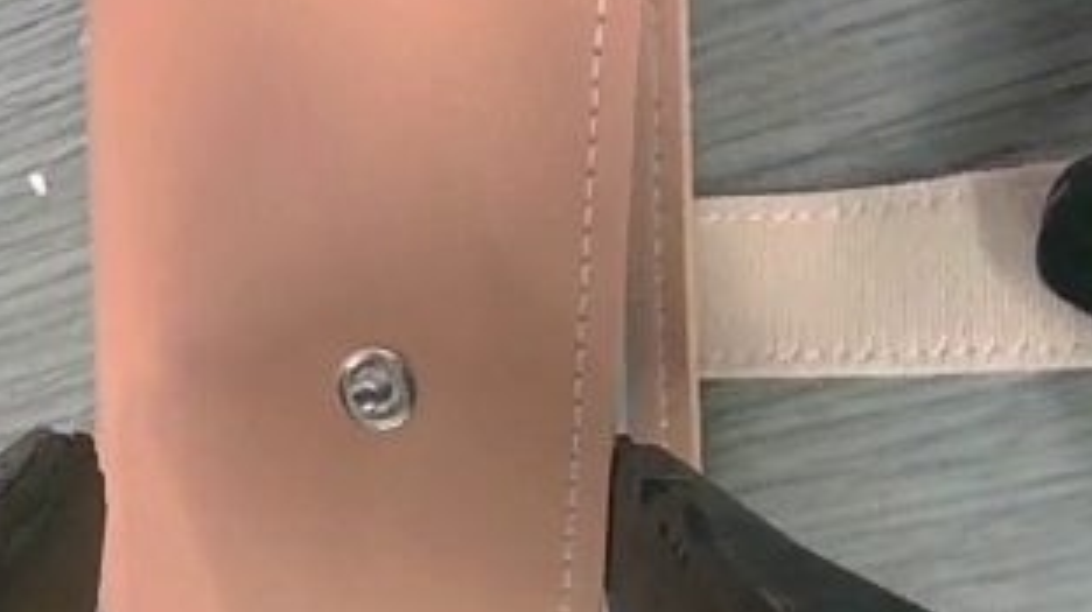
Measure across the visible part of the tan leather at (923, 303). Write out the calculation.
Physical size ≈ 2.2 cm
Edges: (918, 182), (927, 370)
Size in the image = √((927 − 918)² + (370 − 182)²) = 188 px
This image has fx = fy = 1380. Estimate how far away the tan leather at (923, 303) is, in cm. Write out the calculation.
Distance = focal length × physical size ÷ size in the image = 1380 × 2.2 ÷ 188 = 16.1 cm
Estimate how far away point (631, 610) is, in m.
0.133
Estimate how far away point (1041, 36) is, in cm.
15.2
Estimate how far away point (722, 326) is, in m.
0.166
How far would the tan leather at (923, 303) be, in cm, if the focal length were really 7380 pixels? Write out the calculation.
Distance = focal length × physical size ÷ size in the image = 7380 × 2.2 ÷ 188 = 86.4 cm
